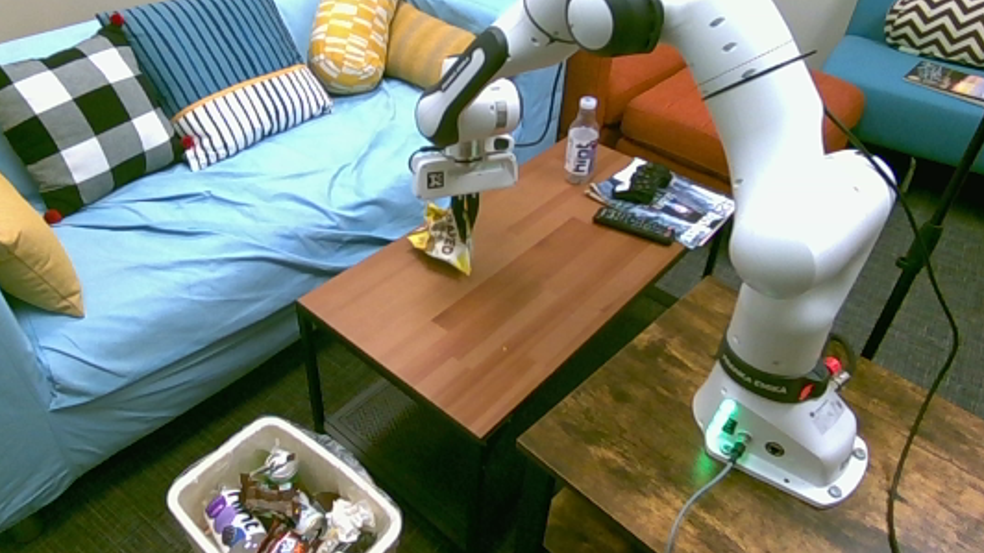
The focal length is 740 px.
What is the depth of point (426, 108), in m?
1.154
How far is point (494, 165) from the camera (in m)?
1.348
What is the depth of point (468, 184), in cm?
134.1
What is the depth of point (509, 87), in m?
1.196
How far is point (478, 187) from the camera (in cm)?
135.0
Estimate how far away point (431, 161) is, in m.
1.301
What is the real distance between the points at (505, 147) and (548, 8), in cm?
38.8
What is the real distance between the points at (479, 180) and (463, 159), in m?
0.060
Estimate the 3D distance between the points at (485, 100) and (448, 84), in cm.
8.5
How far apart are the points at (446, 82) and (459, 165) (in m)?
0.239
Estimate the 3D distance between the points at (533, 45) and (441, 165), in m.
0.359
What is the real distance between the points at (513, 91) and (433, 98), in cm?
14.0
